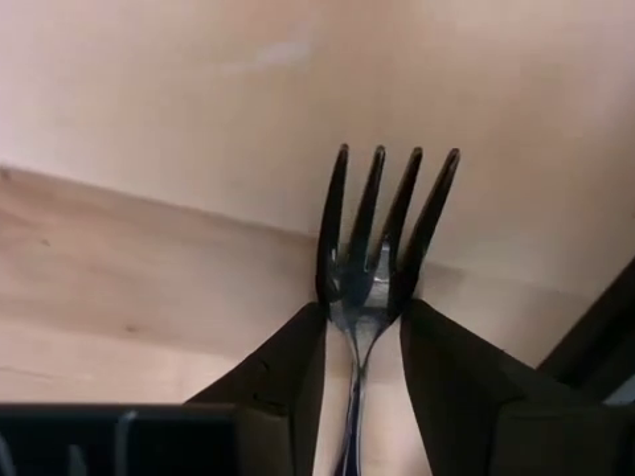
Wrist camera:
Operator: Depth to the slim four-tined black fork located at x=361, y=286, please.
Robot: About 8.8cm
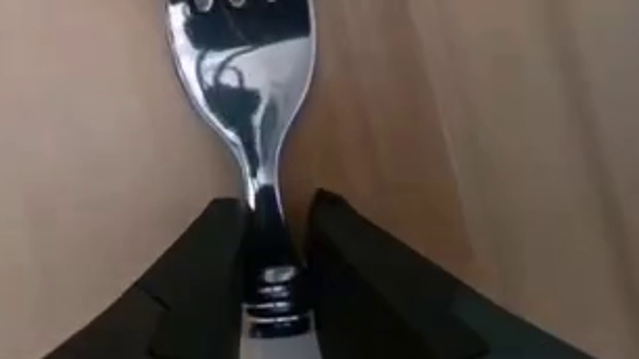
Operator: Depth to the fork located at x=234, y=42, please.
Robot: About 10.2cm
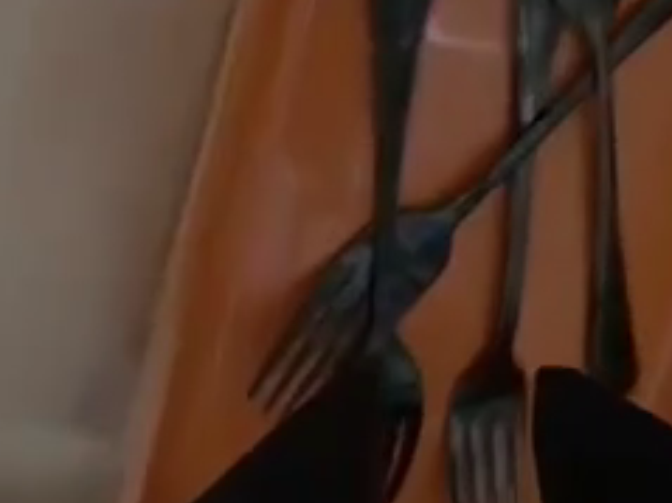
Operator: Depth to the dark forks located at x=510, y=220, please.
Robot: About 25.9cm
